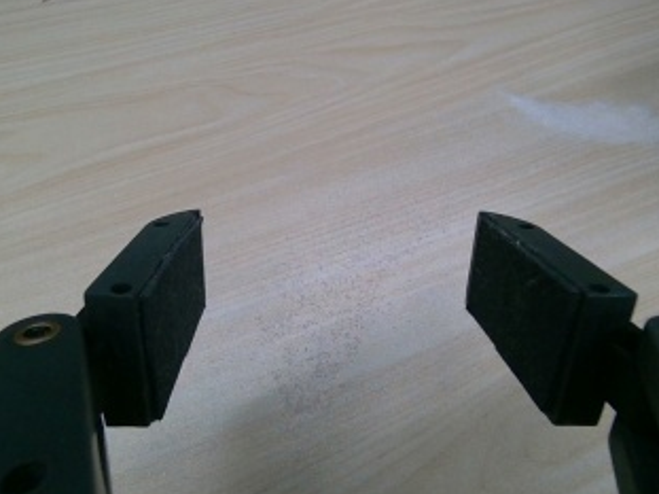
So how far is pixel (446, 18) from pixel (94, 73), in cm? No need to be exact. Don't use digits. eighteen centimetres
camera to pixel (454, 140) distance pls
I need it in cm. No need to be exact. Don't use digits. nineteen centimetres
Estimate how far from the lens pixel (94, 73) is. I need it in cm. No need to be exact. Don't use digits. twenty-two centimetres
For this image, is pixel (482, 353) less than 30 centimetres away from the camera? yes
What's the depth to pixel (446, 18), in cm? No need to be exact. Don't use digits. twenty-four centimetres
